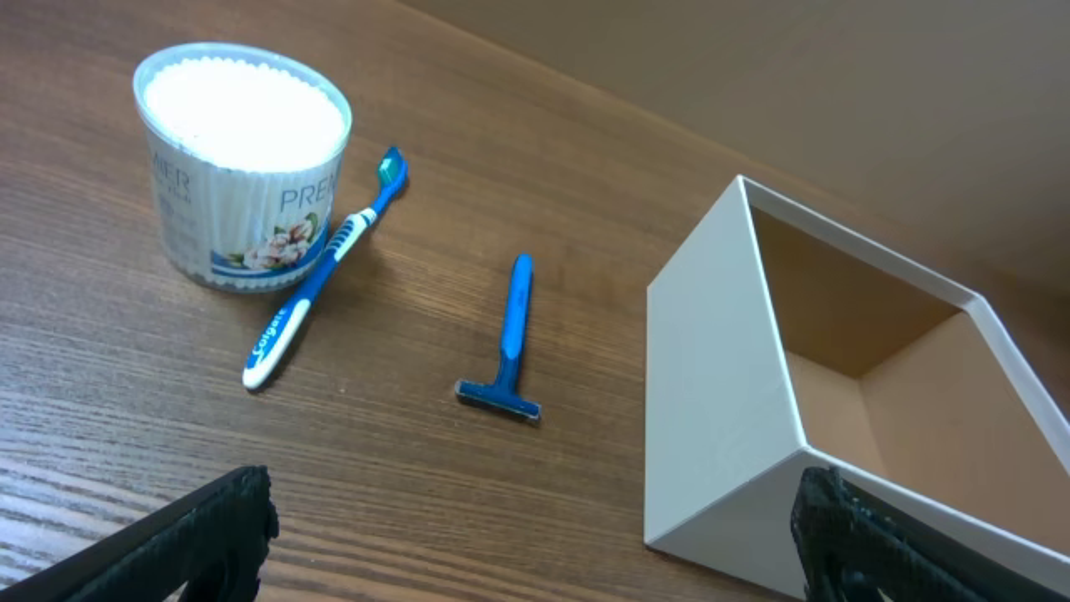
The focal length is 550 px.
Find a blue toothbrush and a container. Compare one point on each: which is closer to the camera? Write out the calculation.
Blue toothbrush: pixel (280, 331), depth ≈ 24.1 cm
Container: pixel (231, 209), depth ≈ 21.7 cm
Comparison: 21.7 < 24.1
Closer to the camera: container
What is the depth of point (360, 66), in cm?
42.6
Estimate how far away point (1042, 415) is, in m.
0.29
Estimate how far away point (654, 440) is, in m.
0.29
